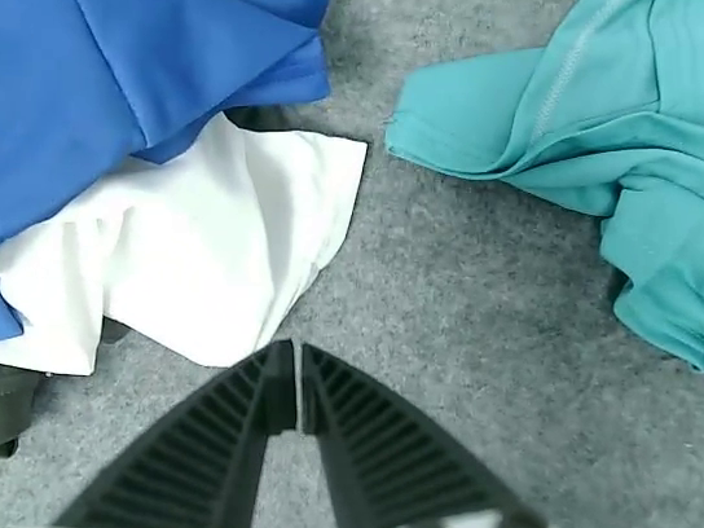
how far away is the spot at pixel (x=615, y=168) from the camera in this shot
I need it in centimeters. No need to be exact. 27 cm.
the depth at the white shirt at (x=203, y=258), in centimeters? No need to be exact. 22 cm.
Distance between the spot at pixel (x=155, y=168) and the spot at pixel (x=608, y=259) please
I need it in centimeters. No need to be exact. 20 cm.
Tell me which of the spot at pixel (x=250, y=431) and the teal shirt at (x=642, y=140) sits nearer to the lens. The spot at pixel (x=250, y=431).
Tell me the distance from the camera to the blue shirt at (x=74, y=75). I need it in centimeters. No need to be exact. 17 cm.
